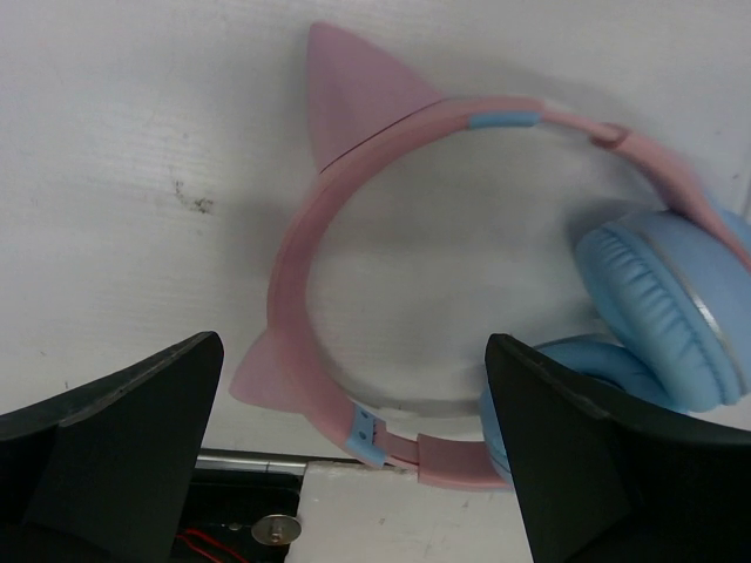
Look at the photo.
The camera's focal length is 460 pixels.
An arrow in the image starts at the headphones at column 665, row 275 and ends at the pink cat ear at column 364, row 90. Ignoring vertical movement, which way does it point, left or right?
a. left
b. right
a.

Is a leftward move in the image the correct choice for getting from the pink cat ear at column 364, row 90 to the headphones at column 665, row 275?
a. no
b. yes
a.

